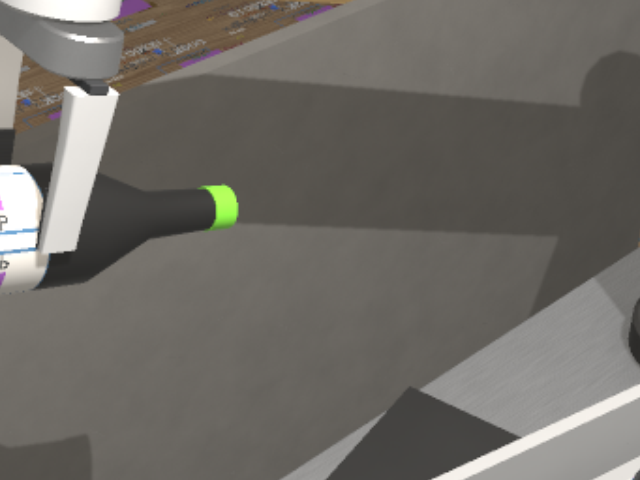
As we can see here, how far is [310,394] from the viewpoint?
5.114 ft

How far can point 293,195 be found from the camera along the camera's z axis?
136.1 cm

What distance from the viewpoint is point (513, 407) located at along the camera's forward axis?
3.384 feet

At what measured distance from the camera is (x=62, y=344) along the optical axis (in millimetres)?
1246
